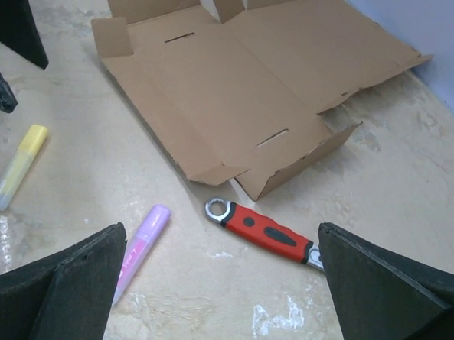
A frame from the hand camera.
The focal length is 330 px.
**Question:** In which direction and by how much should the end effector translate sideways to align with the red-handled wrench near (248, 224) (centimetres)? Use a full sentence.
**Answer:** The lateral offset of the red-handled wrench near (248, 224) from the gripper fingertips is 2.8 cm right.

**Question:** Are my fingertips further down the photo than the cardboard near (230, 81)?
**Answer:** Yes.

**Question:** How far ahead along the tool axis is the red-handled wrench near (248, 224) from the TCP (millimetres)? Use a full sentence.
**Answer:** Along the tool axis, the red-handled wrench near (248, 224) sits beyond the tool tip by 139 mm.

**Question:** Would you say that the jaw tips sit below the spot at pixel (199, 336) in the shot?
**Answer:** No.

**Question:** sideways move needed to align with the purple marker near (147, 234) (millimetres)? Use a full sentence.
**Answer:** The lateral move that lines the hand up with the purple marker near (147, 234) is 86 mm left.

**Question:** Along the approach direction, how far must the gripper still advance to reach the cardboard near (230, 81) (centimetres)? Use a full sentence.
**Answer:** Ignoring sideways offset, the cardboard near (230, 81) is ahead of the fingertips along the gripper's pointing direction by 38.4 cm.

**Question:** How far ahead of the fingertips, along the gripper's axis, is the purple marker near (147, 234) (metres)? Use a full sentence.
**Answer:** Looking down the gripper's axis, the fingertips are behind the purple marker near (147, 234) by 0.113 m.

